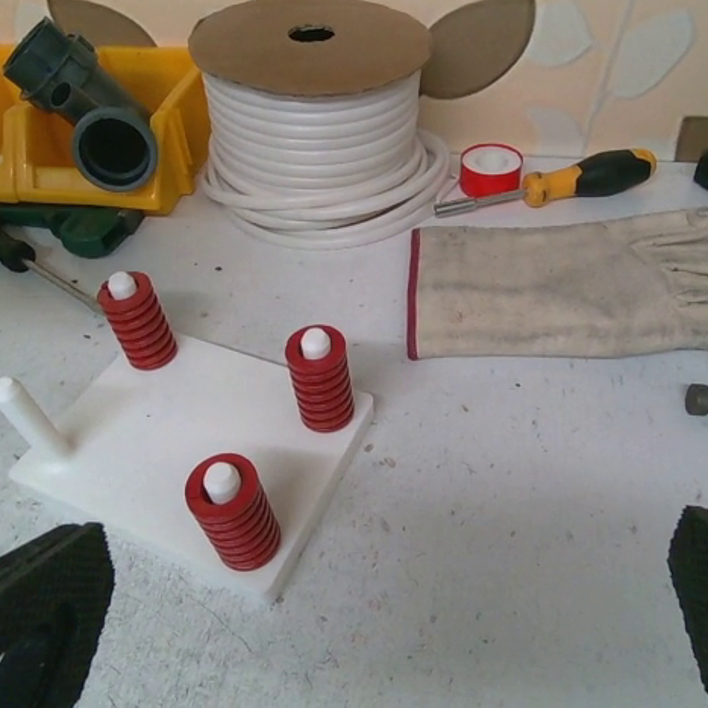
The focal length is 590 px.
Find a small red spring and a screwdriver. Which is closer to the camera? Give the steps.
Small red spring: at (137, 317), depth ≈ 32.3 cm
Screwdriver: at (608, 173), depth ≈ 45.7 cm
Compare the depths: 32.3 < 45.7
Closer to the camera: small red spring
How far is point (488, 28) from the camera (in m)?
0.48
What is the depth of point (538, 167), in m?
0.52
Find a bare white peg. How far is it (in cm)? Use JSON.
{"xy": [8, 393], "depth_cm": 26.4}
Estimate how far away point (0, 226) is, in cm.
47.5
